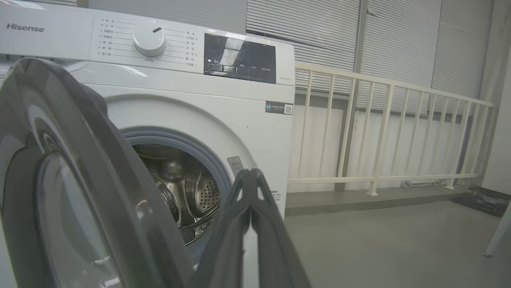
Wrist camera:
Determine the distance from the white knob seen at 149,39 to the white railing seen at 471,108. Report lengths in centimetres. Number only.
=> 235.0
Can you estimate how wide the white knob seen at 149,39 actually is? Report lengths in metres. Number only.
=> 0.049
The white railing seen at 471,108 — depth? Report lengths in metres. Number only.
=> 1.561
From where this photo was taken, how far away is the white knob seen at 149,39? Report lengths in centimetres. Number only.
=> 32.3
